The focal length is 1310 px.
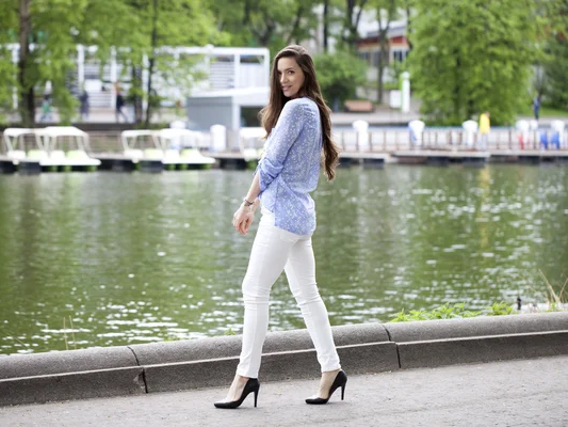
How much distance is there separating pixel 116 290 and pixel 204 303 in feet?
6.54

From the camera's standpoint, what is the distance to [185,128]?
62.3 m

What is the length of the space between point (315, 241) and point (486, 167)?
96.0ft

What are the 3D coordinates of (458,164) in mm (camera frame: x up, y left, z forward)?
(2084, -7510, 56305)

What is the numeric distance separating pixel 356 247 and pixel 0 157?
29.8m

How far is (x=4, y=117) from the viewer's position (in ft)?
192

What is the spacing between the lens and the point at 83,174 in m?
50.2

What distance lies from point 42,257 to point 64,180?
22472 mm

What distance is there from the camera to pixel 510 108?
227 feet

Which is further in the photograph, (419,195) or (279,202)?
(419,195)

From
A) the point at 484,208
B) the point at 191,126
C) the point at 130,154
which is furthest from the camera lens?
the point at 191,126

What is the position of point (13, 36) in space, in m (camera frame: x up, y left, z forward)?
(8.28, 12.71, 61.63)

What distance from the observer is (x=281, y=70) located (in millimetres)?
7000

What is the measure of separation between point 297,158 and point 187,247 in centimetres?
1894

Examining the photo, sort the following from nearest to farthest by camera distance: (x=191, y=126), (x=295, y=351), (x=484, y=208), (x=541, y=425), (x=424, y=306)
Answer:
(x=541, y=425), (x=295, y=351), (x=424, y=306), (x=484, y=208), (x=191, y=126)

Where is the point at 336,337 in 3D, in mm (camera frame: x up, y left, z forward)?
(-756, -318, 7987)

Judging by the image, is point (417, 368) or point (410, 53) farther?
point (410, 53)

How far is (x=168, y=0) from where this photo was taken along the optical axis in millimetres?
64093

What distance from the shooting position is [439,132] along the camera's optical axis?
6168cm

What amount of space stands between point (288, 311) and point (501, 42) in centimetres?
5222

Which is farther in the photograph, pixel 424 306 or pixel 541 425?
pixel 424 306

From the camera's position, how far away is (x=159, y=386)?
24.2 feet

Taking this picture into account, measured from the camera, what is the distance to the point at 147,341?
1565 cm
